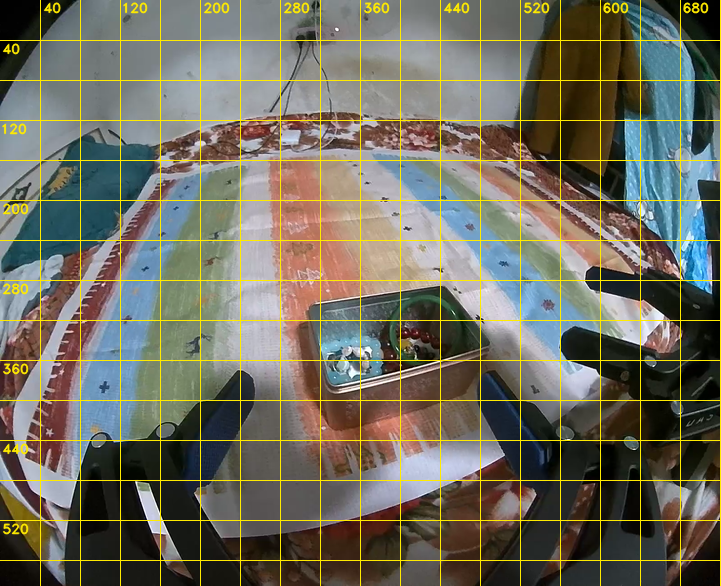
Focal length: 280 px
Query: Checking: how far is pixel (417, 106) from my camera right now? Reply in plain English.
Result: Around 104.0 cm.
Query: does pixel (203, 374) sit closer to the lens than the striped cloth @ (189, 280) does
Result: yes
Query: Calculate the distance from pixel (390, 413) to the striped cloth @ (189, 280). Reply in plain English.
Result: 32.8 cm
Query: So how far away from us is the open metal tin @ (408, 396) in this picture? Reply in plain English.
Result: Maybe 21.7 cm.
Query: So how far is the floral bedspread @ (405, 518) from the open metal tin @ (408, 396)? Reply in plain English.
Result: About 10.7 cm apart.
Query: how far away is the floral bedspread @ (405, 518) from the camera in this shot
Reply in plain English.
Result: Approximately 17.0 cm.
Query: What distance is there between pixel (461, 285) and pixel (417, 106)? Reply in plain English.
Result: Roughly 108.9 cm.
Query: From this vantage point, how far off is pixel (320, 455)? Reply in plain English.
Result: Its depth is about 20.3 cm.
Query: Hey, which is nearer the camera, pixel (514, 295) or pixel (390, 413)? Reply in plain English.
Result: It looks like pixel (390, 413) is nearer.
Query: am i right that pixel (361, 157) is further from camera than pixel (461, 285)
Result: yes
